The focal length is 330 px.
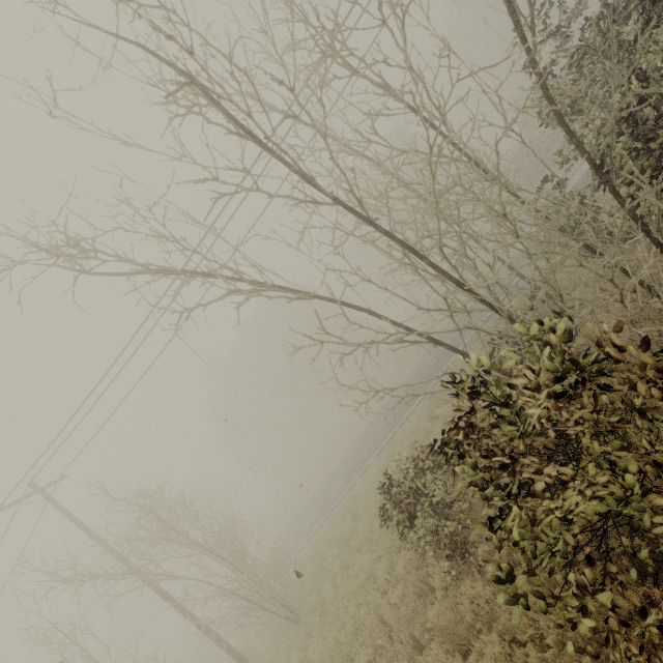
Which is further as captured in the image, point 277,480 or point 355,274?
point 277,480

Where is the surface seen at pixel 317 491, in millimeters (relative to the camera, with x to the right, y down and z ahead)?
(-1042, 11927, 24703)

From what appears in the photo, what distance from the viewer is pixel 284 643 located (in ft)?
38.8

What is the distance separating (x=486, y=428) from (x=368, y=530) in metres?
10.0

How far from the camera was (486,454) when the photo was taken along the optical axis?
151 inches

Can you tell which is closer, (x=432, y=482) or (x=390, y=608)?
(x=432, y=482)

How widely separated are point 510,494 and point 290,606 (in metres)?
12.9

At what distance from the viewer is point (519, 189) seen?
19.0ft

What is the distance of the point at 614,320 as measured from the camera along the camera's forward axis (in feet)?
17.2

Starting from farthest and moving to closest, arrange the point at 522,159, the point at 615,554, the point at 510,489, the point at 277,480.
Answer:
the point at 277,480
the point at 522,159
the point at 615,554
the point at 510,489

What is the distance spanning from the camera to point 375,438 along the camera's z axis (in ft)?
65.1

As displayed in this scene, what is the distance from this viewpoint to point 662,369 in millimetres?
2564

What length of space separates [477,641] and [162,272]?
28.4 ft

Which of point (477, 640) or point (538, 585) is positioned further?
point (477, 640)

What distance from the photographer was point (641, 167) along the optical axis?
6.04 m

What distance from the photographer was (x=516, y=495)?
3914mm

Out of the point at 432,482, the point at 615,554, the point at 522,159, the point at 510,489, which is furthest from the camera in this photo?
the point at 522,159

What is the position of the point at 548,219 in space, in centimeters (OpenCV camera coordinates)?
(395, -205, 604)

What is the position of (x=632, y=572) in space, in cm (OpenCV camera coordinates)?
(381, 305, 420)
